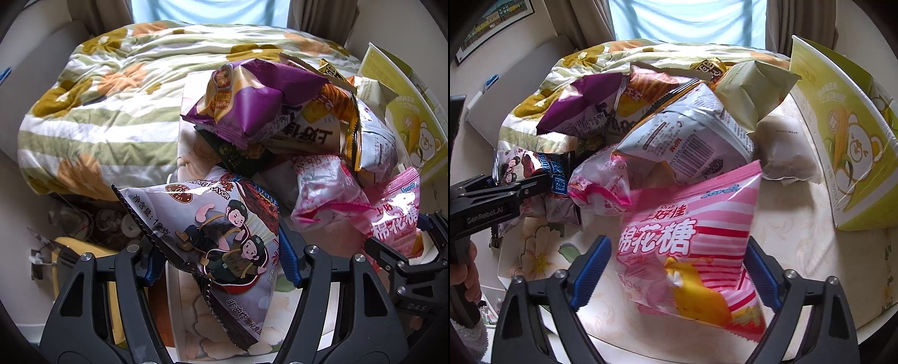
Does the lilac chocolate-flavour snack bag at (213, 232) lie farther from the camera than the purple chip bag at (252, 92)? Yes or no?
No.

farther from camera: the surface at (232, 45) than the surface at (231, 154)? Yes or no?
Yes.

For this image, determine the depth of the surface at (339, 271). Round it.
About 6 cm.

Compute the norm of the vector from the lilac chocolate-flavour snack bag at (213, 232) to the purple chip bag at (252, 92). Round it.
About 10 cm.

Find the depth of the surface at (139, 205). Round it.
About 7 cm.

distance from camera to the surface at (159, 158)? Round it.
About 44 cm.

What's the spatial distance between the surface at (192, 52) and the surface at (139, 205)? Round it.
About 82 cm.

